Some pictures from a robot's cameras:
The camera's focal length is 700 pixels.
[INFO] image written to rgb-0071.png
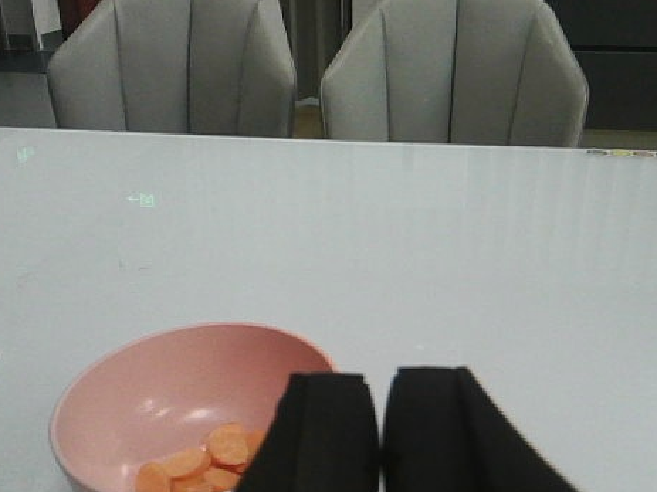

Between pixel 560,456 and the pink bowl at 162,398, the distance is 22.1 cm.
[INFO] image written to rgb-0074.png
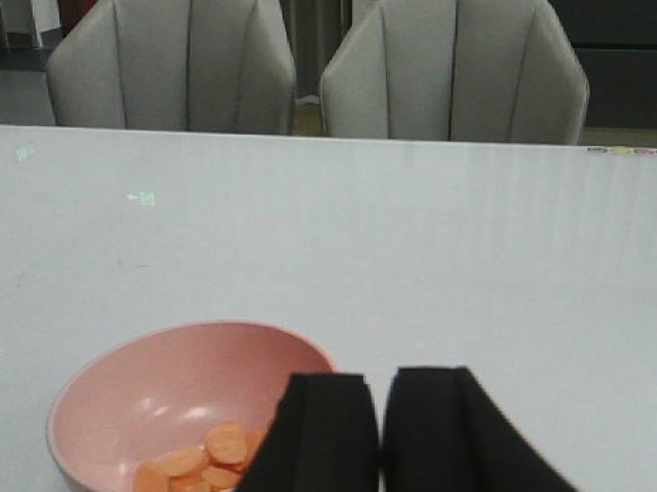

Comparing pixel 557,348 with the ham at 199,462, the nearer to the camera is the ham at 199,462.
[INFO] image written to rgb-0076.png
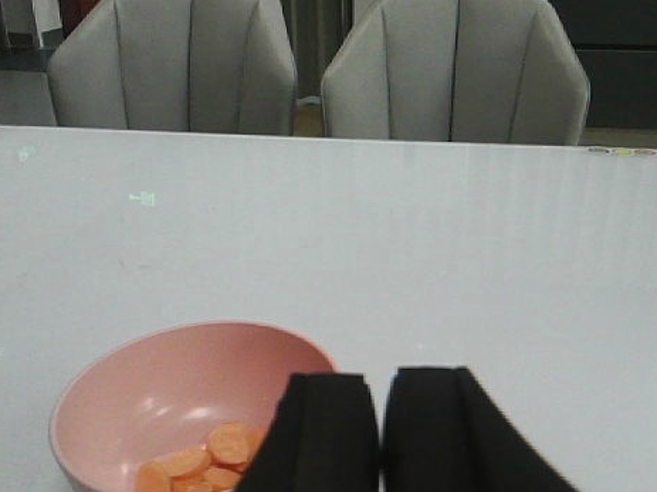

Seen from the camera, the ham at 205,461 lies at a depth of 36.0 cm.
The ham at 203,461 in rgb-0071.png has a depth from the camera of 36.2 cm.
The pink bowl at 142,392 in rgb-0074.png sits 38.9 cm from the camera.
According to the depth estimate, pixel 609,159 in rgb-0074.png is 82.9 cm from the camera.
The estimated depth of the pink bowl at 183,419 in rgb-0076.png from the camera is 39.4 cm.
